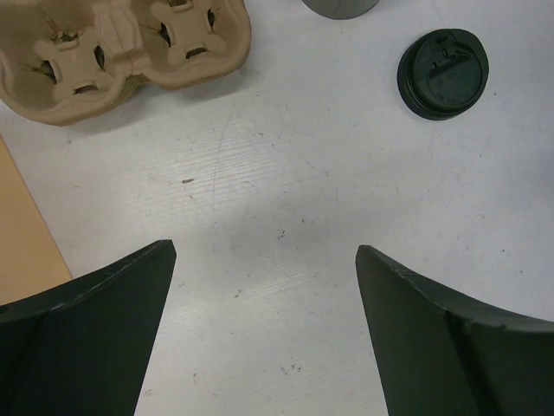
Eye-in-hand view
> The gripper is over the brown pulp cup carrier and must go to the black lid. Which way across the image should it move, left or right?
right
> After swapping the brown pulp cup carrier with the black lid, is the black lid on the right or left side of the brown pulp cup carrier, as seen by the camera?
left
